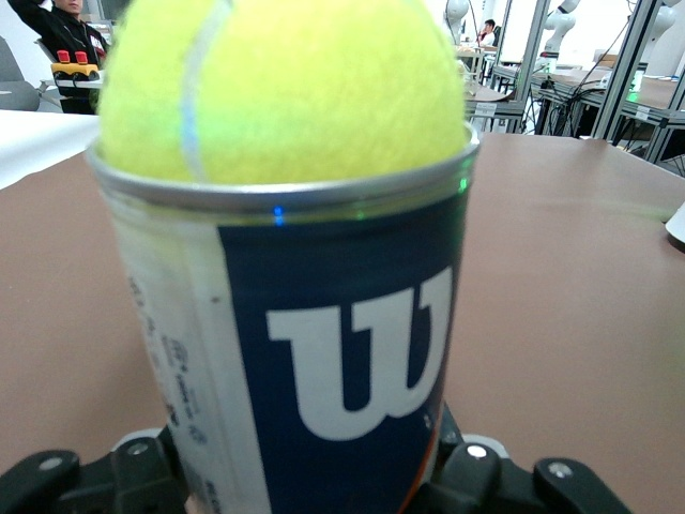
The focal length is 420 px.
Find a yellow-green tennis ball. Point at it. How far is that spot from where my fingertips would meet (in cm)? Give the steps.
Where the fingertips would meet: at (319, 418), depth ≈ 16.4 cm
Yellow-green tennis ball: at (255, 91), depth ≈ 6.5 cm
Ahead = object depth - fingertip depth = 6.5 - 16.4 = -9.9 cm
Right of the fingertips ≈ -0.4 cm
Down from the fingertips ≈ -8.9 cm
Straight-line distance = √(ahead² + right² + down²) = √((-9.9)² + (-0.4)² + (-8.9)²) = 13.3 cm
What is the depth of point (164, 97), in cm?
6.7
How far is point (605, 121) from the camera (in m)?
1.061
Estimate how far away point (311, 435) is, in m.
0.081
